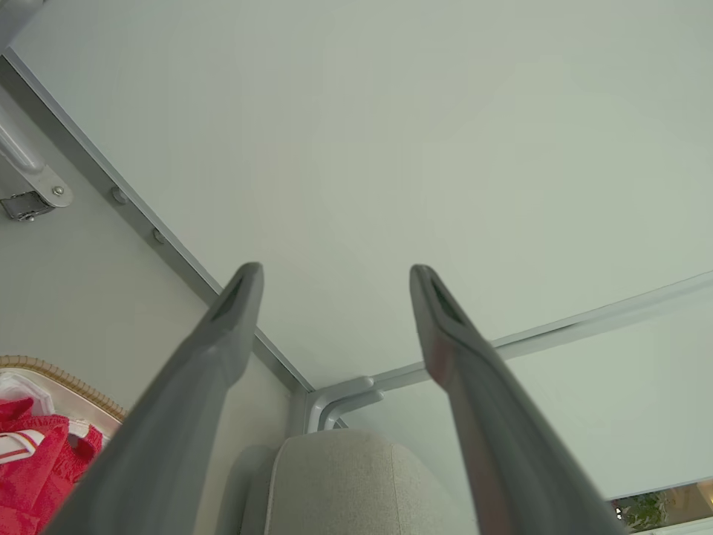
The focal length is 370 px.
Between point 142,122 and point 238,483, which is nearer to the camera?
point 142,122

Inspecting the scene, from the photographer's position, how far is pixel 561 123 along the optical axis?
0.544 meters

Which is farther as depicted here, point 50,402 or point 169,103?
point 169,103

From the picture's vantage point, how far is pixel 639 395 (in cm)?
98.1

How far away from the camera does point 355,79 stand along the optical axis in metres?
0.507

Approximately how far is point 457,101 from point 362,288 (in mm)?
387

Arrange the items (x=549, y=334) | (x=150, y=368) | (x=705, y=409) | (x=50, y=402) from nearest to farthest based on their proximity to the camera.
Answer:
(x=50, y=402) → (x=150, y=368) → (x=549, y=334) → (x=705, y=409)

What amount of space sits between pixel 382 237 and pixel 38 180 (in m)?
0.542

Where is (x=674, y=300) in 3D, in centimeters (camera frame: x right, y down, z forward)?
(64.2, 6.7, 76.3)

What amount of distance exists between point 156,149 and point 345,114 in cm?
31.4

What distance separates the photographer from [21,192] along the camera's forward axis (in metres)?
0.461

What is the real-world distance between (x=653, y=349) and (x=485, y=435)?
104.8 cm

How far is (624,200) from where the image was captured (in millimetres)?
625

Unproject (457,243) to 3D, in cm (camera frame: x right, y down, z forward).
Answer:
(18.6, -4.6, 68.9)

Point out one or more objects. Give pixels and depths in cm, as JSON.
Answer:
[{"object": "seat", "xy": [340, 483], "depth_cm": 58.6}]

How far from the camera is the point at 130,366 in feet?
1.865

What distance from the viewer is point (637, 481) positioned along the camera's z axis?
130.2 centimetres

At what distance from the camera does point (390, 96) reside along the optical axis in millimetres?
522
